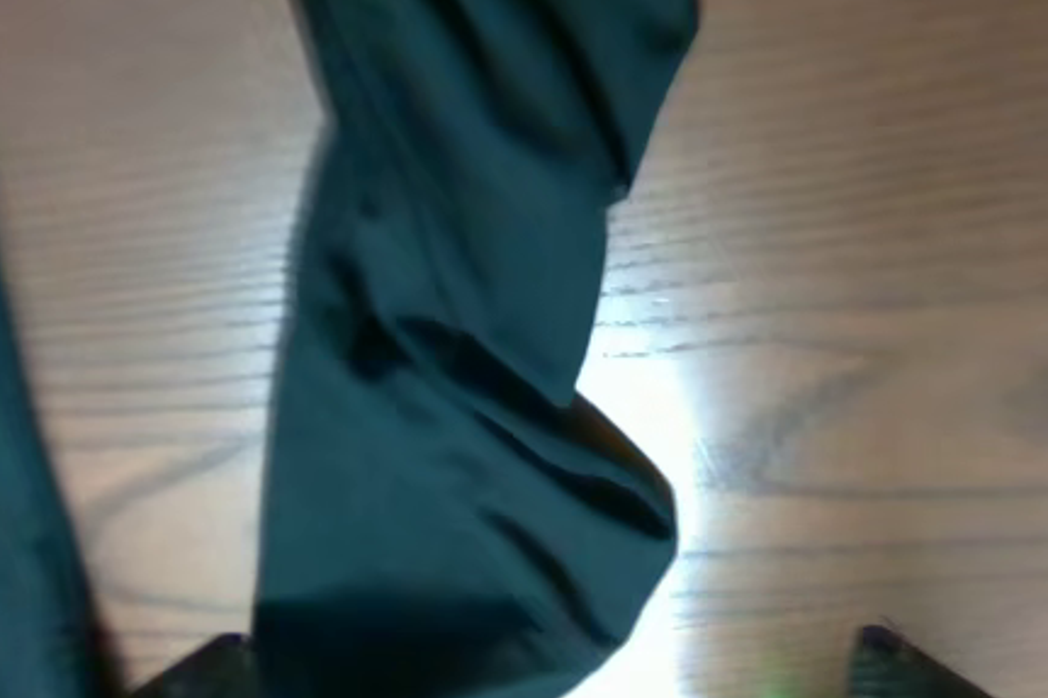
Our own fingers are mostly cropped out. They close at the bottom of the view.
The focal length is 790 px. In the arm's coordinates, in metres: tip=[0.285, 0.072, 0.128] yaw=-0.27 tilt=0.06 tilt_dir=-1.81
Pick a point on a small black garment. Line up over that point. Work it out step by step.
Small black garment: at (468, 514)
Spot straight below the gripper: (546, 303)
Gap right in the image: about -0.024 m
Gap up in the image: about -0.069 m
Image right, in the arm's axes = (cos(yaw), sin(yaw)) = (cos(-0.27), sin(-0.27)) = (0.964, -0.267)
Image up, in the arm's axes = (-sin(yaw), cos(yaw)) = (0.267, 0.964)
Move = gap right * image right + gap up * image up = -0.024 * (0.964, -0.267) + (-0.069) * (0.267, 0.964) = (-0.042, -0.060) m
New position = tip + move = (0.285, 0.072) + (-0.042, -0.060) = (0.243, 0.012) m
Distance to move = sqrt((-0.042)^2 + (-0.060)^2) = 0.073 m
Lined up before moving (within 0.02 m)? 0.073 >= 0.02, so no
